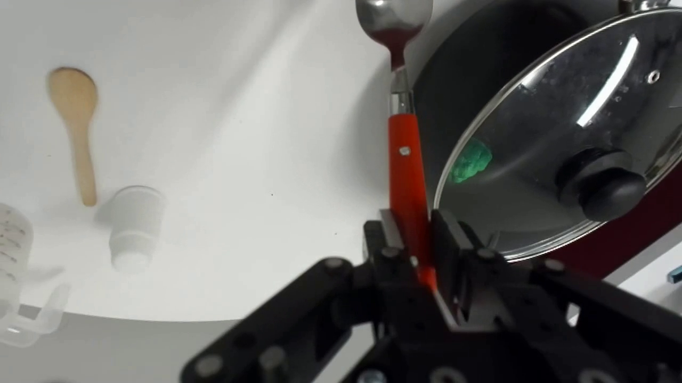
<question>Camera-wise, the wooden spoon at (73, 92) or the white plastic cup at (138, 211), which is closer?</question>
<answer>wooden spoon</answer>
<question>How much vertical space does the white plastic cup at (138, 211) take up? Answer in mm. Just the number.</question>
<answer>64</answer>
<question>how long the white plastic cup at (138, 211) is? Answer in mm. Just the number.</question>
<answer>76</answer>
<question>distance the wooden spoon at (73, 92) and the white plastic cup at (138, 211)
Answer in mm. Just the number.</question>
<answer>107</answer>
